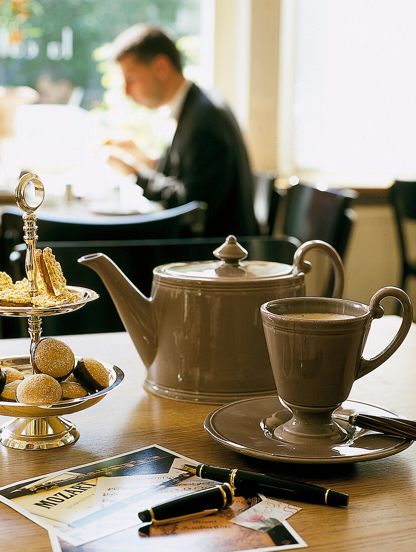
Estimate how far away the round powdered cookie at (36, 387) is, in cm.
98.2
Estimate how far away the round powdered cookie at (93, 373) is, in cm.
102.5
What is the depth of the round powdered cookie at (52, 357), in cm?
100.9
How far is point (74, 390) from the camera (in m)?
1.01
